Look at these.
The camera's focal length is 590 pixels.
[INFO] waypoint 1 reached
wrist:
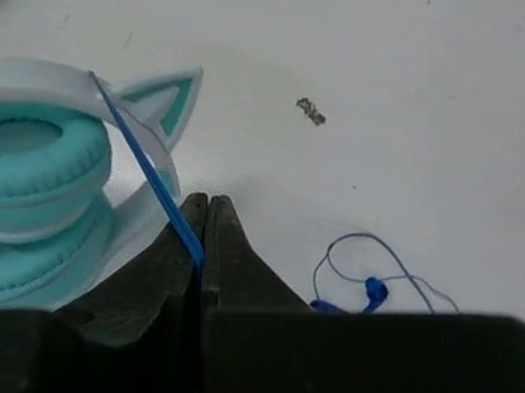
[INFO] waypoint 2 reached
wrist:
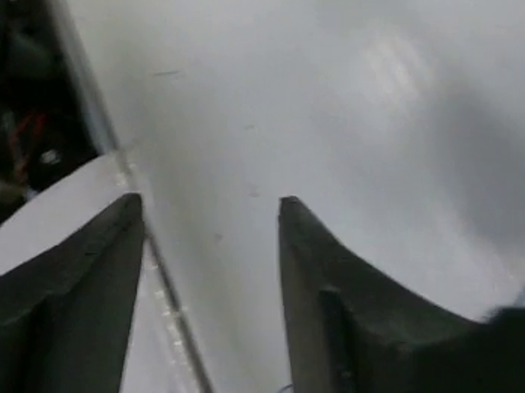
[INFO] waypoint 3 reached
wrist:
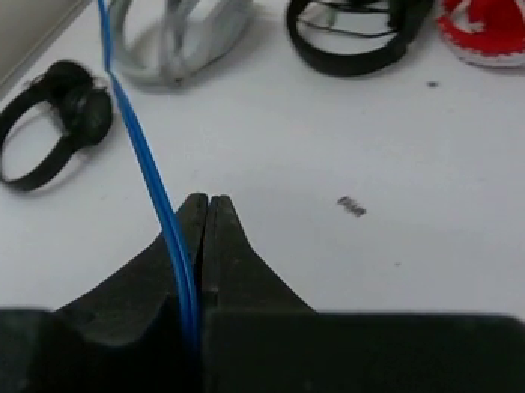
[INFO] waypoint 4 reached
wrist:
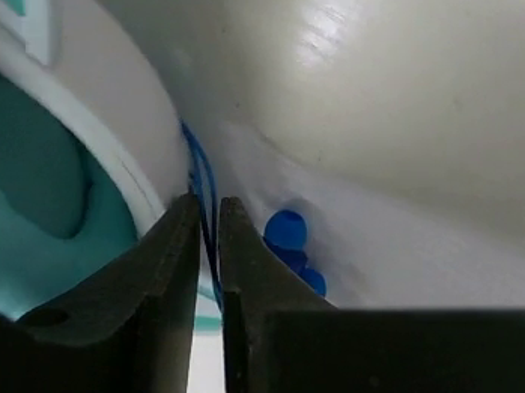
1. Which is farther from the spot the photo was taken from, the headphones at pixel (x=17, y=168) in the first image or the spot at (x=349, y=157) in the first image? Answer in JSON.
{"estimate": "spot at (x=349, y=157) in the first image"}
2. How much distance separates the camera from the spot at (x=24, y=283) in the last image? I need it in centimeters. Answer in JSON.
{"estimate_cm": 13.6}
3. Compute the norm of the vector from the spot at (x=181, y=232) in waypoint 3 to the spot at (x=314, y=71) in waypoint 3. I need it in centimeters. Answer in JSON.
{"estimate_cm": 57.9}
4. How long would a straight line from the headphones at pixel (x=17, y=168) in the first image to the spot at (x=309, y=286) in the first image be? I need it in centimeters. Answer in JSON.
{"estimate_cm": 27.3}
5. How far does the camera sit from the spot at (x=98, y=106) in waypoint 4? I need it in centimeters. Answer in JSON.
{"estimate_cm": 11.5}
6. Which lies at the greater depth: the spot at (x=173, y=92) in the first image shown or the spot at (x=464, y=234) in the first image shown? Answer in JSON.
{"estimate": "spot at (x=464, y=234) in the first image shown"}
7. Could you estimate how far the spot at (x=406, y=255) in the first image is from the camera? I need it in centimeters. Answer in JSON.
{"estimate_cm": 47.3}
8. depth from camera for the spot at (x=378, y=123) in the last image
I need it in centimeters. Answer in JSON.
{"estimate_cm": 14.2}
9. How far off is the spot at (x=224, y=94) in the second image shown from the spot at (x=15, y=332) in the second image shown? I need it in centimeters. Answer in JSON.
{"estimate_cm": 38.1}
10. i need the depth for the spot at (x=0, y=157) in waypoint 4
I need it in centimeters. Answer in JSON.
{"estimate_cm": 13.2}
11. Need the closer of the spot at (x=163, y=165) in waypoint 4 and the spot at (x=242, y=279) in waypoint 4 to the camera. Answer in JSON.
{"estimate": "spot at (x=242, y=279) in waypoint 4"}
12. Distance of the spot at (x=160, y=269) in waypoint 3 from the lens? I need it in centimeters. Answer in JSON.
{"estimate_cm": 9.6}
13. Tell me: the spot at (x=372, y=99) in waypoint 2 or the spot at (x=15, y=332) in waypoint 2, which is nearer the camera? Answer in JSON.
{"estimate": "spot at (x=15, y=332) in waypoint 2"}
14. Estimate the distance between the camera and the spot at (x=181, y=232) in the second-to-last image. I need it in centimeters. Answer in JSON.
{"estimate_cm": 11.5}
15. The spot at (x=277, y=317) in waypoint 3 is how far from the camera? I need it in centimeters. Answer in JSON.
{"estimate_cm": 3.5}
